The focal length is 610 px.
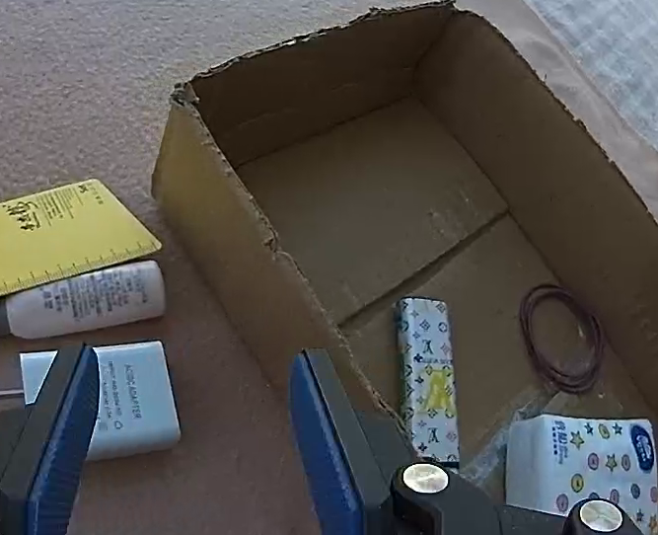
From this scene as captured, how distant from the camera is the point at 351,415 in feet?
0.317

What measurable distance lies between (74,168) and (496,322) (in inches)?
7.66

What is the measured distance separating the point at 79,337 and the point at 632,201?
0.242m

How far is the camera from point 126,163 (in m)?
0.237

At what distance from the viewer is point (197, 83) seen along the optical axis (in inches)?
7.39

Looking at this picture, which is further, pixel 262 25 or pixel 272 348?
pixel 262 25

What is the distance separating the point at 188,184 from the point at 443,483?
0.143 metres

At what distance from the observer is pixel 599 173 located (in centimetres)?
26.4

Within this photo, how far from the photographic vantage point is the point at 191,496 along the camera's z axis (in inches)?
7.54

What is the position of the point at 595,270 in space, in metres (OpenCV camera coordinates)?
(0.133, 0.005, 0.282)

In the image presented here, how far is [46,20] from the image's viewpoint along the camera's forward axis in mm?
254

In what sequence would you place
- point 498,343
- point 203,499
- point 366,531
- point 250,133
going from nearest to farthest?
point 366,531 → point 203,499 → point 250,133 → point 498,343

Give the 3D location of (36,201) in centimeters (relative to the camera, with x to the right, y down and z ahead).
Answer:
(-11.0, -2.4, 21.1)

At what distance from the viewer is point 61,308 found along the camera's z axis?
0.604 ft

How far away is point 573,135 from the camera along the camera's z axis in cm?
26.5

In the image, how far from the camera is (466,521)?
0.244 ft

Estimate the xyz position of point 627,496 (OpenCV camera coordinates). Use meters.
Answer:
(0.126, 0.095, 0.216)

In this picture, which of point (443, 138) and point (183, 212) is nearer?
point (183, 212)

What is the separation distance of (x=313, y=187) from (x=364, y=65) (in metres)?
0.059

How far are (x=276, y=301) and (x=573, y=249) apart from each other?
0.569ft

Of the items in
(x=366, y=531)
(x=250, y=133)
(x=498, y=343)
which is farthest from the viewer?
(x=498, y=343)

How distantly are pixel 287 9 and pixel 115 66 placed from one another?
4.43 inches
